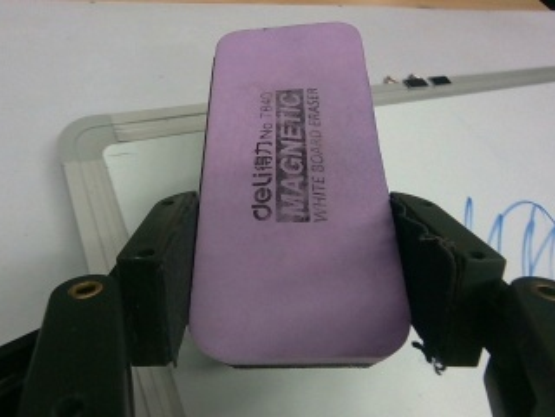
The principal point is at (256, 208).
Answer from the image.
Write the position of the purple magnetic eraser relative to the camera as x, y, z, in centimetres, using the axes x right, y up, z forward. Answer: (0.9, -1.9, 8.0)
Using a camera-centered coordinate system with x right, y up, z forward, where is the blue scribble, in centimetres? Answer: (16.5, -1.9, 21.2)
